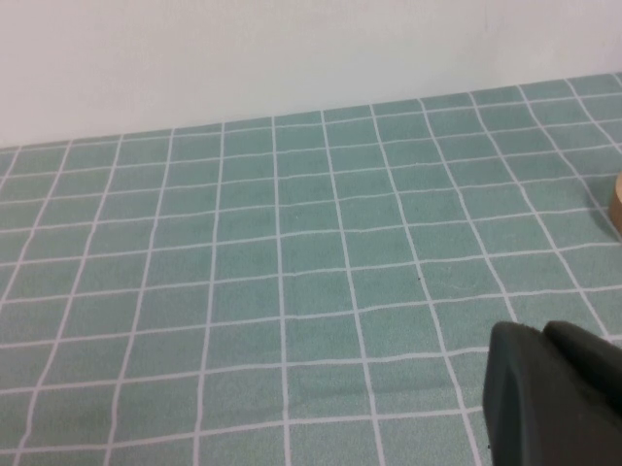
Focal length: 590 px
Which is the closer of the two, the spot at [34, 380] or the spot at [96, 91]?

the spot at [34, 380]

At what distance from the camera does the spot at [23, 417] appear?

353 millimeters

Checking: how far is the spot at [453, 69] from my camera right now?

589 millimeters

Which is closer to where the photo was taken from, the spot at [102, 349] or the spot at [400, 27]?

the spot at [102, 349]

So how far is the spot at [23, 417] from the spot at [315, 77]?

386 millimeters

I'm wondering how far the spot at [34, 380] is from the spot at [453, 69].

458 millimeters

